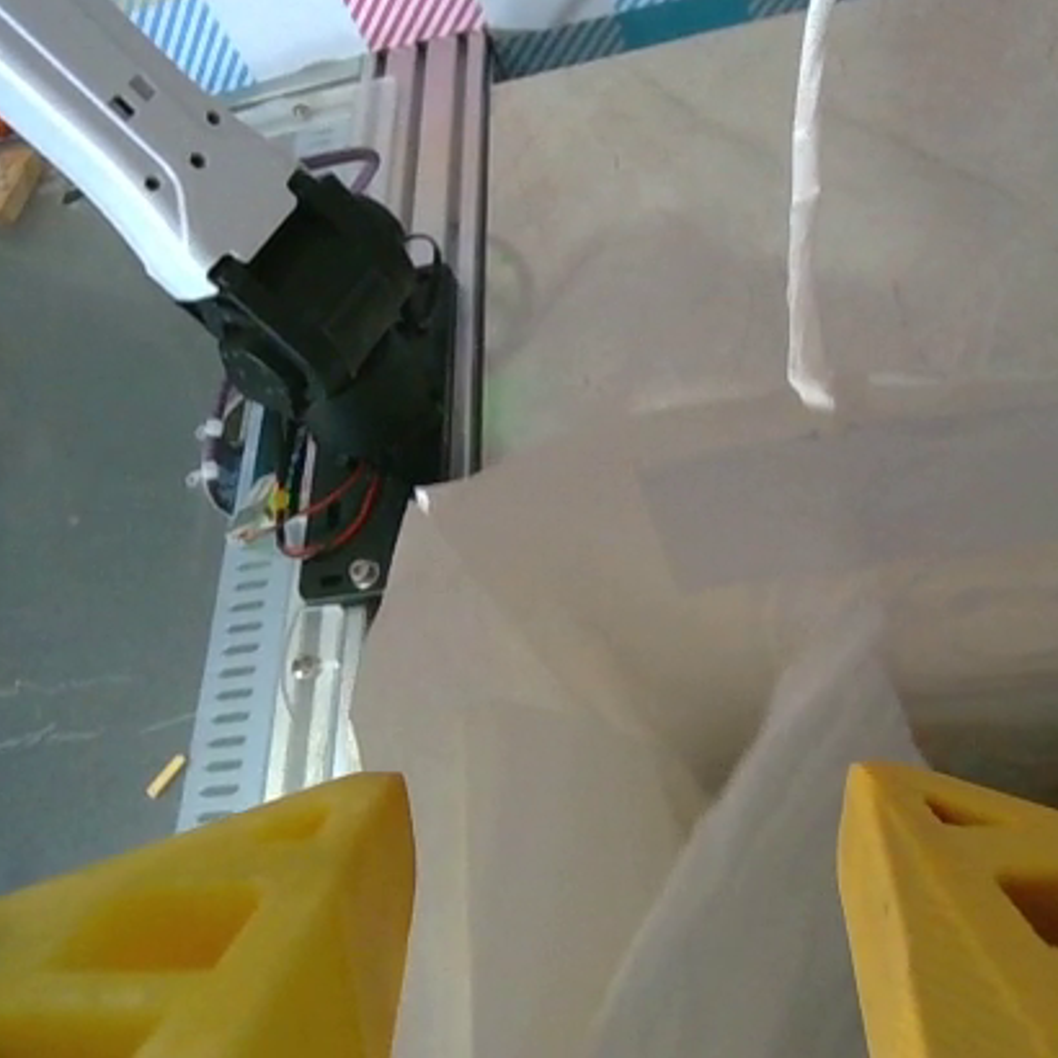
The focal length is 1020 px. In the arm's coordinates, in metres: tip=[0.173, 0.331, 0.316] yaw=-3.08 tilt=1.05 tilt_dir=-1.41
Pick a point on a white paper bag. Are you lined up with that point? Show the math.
White paper bag: at (1007, 519)
Going straight down, the gripper lands at: (789, 1027)
Gap right in the picture ~ 0.058 m
Gap up in the picture ~ 0.068 m
Picture right, in the arm's axes = (cos(yaw), sin(yaw)) = (cos(-3.08), sin(-3.08)) = (-0.998, -0.062)
Picture up, in the arm's axes = (-sin(yaw), cos(yaw)) = (0.062, -0.998)
Move = gap right * picture right + gap up * picture up = 0.058 * (-0.998, -0.062) + 0.068 * (0.062, -0.998) = (-0.054, -0.071) m
New position = tip + move = (0.173, 0.331) + (-0.054, -0.071) = (0.119, 0.260) m
Distance to move = sqrt((-0.054)**2 + (-0.071)**2) = 0.089 m
Lined up (within 0.02 m)? 0.089 >= 0.02, so no
